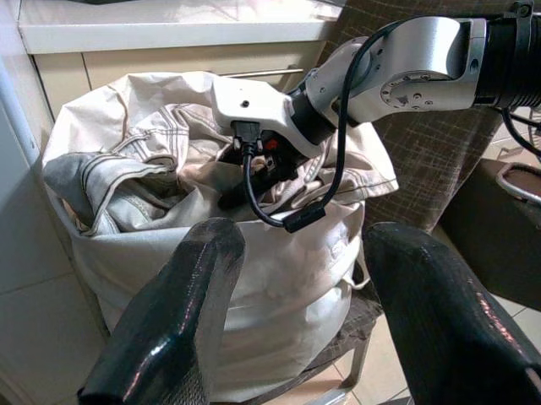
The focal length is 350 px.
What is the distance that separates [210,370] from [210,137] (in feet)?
1.321

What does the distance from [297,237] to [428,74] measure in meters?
0.155

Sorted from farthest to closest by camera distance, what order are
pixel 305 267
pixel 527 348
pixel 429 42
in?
pixel 305 267 → pixel 429 42 → pixel 527 348

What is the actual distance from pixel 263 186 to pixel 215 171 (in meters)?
0.053

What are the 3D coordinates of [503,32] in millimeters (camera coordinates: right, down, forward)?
(146, -109, 218)

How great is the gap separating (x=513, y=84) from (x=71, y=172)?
0.324 metres

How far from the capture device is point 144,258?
26.6 cm

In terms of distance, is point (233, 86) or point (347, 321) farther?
point (347, 321)

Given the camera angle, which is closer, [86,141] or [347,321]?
[86,141]

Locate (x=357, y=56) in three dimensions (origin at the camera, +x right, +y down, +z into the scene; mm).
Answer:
(61, -107, 251)

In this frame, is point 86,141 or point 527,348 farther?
point 86,141

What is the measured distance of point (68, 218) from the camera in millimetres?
285

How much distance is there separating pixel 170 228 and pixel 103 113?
0.582ft

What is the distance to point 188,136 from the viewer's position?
1.431ft

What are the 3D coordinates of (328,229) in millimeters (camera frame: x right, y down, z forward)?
(50, 25, 320)

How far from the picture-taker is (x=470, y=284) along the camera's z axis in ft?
0.210

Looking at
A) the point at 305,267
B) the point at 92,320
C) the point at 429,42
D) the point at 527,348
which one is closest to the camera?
the point at 527,348

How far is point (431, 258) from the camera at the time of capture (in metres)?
0.071

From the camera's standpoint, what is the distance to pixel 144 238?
0.261 metres

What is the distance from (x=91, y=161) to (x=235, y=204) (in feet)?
0.422

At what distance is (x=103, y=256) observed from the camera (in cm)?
27.9

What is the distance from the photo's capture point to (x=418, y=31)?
0.227m

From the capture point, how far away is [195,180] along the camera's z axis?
33.7 cm
